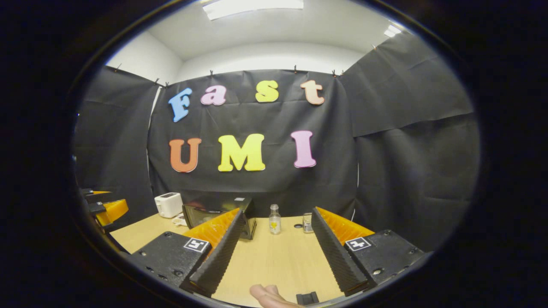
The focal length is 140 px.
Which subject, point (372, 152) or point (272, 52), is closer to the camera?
point (372, 152)

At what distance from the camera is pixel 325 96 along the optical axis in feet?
3.469

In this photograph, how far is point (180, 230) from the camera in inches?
20.63

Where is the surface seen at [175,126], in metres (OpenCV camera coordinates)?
(-0.814, -0.281, 0.893)

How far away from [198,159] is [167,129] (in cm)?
42.1

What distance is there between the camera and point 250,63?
1095 millimetres

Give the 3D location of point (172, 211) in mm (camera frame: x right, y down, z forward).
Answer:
(-699, 421, 674)

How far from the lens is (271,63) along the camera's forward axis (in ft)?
3.659

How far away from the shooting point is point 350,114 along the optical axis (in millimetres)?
1036

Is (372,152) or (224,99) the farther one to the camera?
(224,99)

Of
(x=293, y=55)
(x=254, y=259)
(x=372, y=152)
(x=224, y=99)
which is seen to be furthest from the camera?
(x=293, y=55)

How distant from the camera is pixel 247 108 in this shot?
3.373 ft

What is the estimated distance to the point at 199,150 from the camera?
954 mm

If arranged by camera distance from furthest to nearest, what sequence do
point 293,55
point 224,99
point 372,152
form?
1. point 293,55
2. point 224,99
3. point 372,152

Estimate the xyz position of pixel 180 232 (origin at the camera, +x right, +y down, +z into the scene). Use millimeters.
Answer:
(-506, 461, 498)

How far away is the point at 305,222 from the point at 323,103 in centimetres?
103.0

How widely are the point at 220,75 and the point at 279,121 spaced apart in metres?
0.782

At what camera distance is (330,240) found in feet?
0.268

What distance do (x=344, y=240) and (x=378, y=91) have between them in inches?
42.62

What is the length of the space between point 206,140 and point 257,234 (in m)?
0.822

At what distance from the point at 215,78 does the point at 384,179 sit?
1641 millimetres

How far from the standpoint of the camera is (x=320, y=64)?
112.5 cm

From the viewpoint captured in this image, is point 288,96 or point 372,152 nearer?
point 372,152
